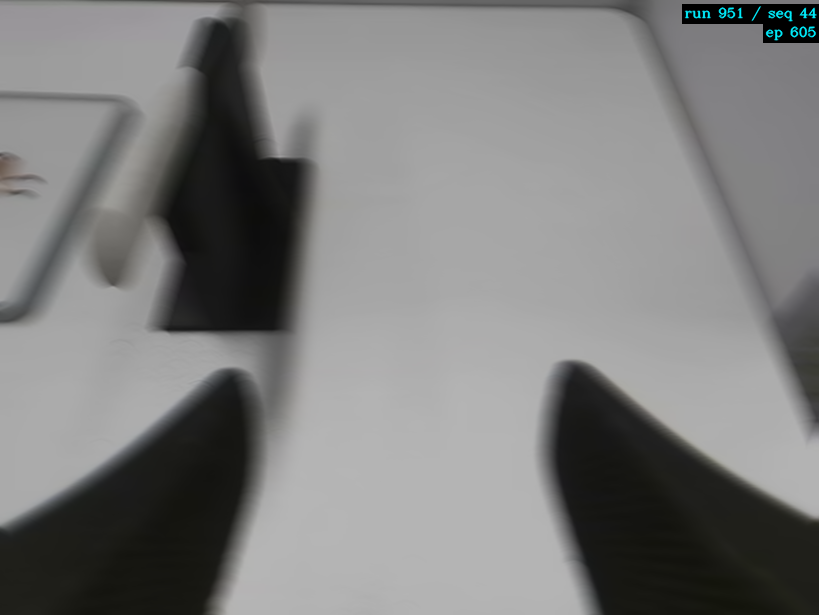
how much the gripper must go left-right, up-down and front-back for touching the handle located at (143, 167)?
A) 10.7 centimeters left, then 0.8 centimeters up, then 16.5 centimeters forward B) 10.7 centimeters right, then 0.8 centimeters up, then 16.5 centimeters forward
A
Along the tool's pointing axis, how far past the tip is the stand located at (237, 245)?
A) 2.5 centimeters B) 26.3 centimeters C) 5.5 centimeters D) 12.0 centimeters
B
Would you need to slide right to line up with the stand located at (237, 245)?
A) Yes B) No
B
